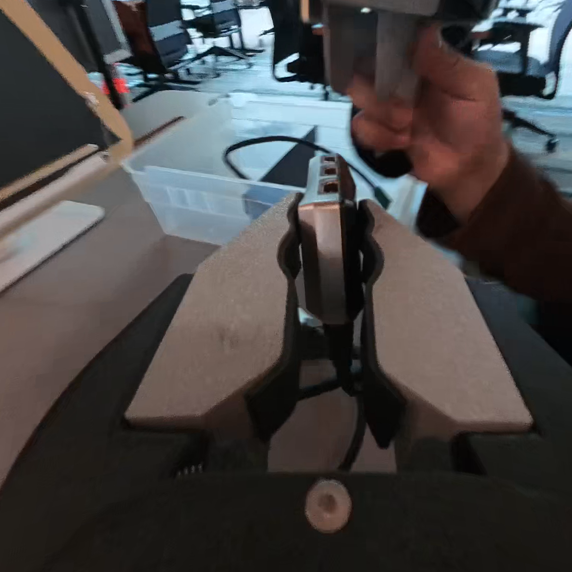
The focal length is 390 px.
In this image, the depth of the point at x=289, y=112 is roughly twenty inches.
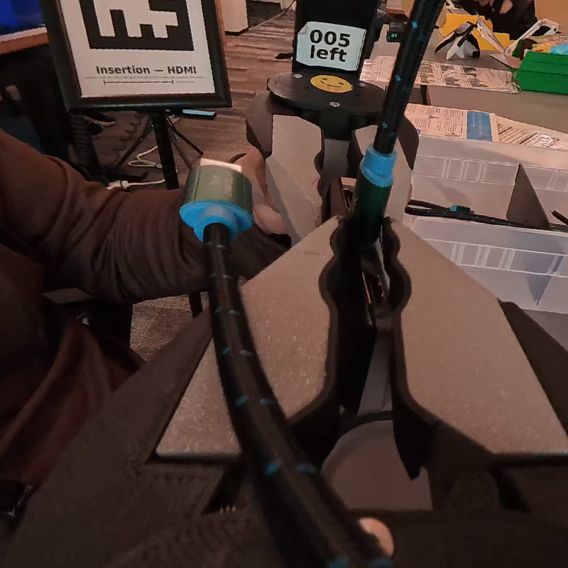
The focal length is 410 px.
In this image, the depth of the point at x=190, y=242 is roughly seventeen inches.
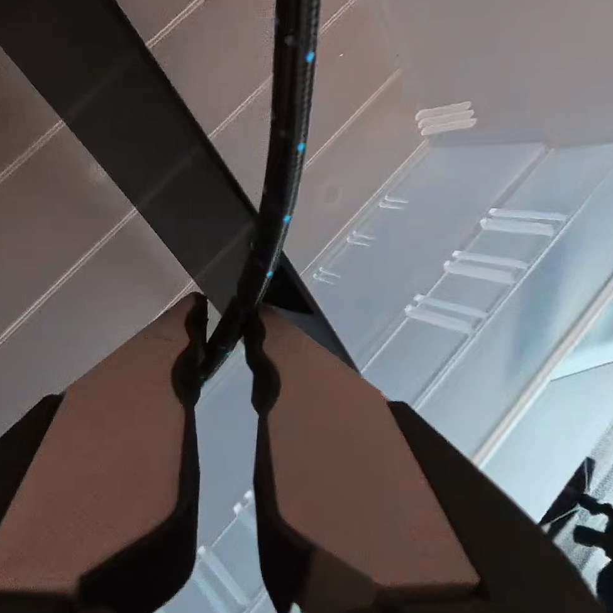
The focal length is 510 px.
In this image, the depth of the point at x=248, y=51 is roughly seven inches.
